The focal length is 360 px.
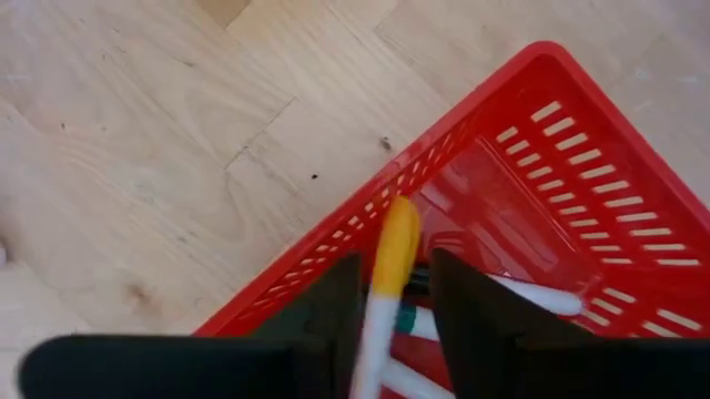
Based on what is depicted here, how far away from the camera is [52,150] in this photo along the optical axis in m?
0.170

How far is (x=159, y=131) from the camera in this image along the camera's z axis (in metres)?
0.171

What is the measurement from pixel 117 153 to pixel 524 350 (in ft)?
0.618

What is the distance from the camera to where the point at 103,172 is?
0.170m

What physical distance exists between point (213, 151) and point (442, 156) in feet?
0.350

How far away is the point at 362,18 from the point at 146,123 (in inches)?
4.56

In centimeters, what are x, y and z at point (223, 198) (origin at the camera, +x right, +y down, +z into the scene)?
(-6.4, -0.1, 17.1)

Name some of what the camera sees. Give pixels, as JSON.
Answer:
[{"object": "yellow-orange cap", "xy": [396, 235]}, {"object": "yellow-capped marker", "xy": [389, 277]}]

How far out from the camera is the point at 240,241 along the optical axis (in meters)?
0.171

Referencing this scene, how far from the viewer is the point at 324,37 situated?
173 mm

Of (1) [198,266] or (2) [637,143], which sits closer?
(2) [637,143]

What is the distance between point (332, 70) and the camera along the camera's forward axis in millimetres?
173

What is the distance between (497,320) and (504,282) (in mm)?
104

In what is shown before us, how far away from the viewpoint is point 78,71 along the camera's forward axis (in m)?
0.171

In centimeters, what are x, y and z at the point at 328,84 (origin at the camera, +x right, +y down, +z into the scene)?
(-1.4, -5.6, 17.3)

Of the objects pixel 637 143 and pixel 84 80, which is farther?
pixel 84 80

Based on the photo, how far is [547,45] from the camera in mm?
108
